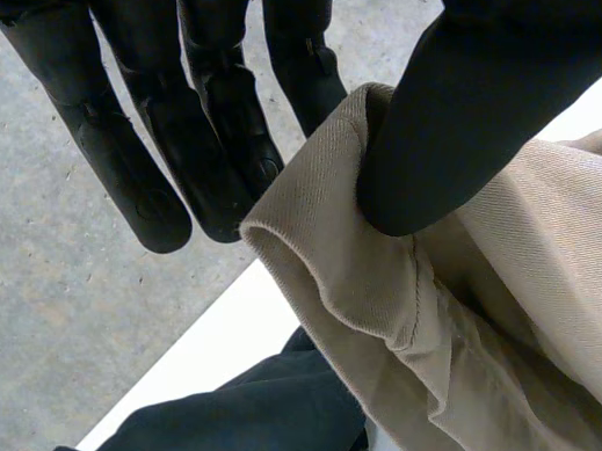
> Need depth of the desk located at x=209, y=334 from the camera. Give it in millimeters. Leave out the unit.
595
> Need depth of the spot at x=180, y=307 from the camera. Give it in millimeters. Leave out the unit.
635
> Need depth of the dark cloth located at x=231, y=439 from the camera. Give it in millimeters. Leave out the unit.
313
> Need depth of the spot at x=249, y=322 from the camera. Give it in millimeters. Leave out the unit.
550
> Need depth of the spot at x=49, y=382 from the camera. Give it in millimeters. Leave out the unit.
567
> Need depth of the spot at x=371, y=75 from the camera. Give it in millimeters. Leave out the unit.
726
